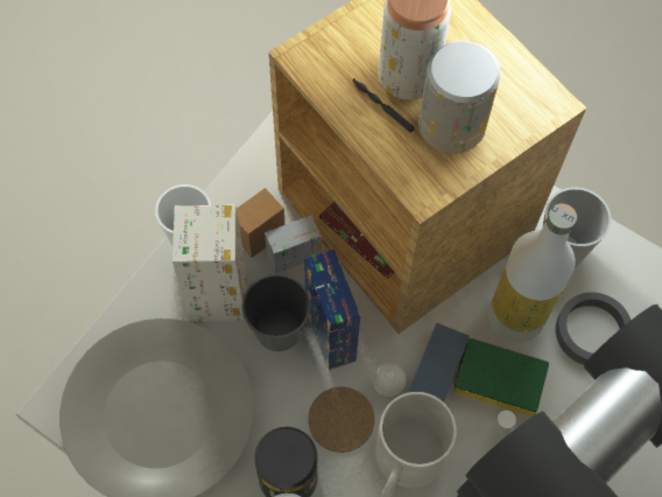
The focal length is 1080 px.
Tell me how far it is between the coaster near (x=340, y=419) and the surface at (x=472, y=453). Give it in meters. 0.17 m
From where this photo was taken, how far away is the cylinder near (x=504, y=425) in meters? 1.33 m
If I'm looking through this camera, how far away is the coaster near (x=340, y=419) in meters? 1.38 m
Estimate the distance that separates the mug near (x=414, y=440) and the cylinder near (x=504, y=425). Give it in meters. 0.12 m
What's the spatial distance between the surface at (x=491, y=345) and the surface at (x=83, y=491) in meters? 1.02 m
